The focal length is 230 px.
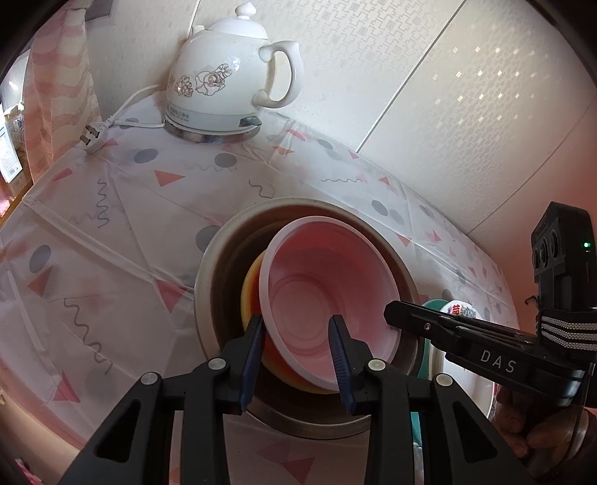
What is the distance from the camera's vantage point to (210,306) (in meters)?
0.115

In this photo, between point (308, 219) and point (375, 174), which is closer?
point (308, 219)

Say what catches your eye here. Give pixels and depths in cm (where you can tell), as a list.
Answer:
- white floral electric kettle (228, 78): 18.9 cm
- pink plastic bowl (328, 299): 19.3 cm
- green plate (433, 304)
- patterned tablecloth (112, 224): 15.6 cm
- yellow bowl (251, 295): 12.4 cm
- large steel bowl (220, 257): 13.2 cm

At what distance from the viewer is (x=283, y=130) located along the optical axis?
13.18 inches

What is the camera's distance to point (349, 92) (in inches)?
12.22

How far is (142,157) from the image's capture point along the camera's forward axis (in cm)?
20.4

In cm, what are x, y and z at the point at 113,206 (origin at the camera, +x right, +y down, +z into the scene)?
(-17.7, -5.2, 16.4)

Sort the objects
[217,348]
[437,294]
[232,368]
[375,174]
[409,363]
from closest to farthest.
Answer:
1. [232,368]
2. [217,348]
3. [409,363]
4. [437,294]
5. [375,174]

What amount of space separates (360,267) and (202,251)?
0.434ft

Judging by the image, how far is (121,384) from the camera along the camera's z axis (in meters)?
0.105

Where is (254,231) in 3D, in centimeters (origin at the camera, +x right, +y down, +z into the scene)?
(-3.0, -2.1, 15.7)

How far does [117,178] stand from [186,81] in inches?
5.37

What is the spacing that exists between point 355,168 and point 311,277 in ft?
0.841

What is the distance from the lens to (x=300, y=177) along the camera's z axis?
0.284 metres

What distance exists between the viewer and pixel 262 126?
323 millimetres

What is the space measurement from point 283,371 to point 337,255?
4.03 inches

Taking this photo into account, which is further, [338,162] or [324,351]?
[338,162]

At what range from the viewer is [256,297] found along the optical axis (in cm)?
12.4
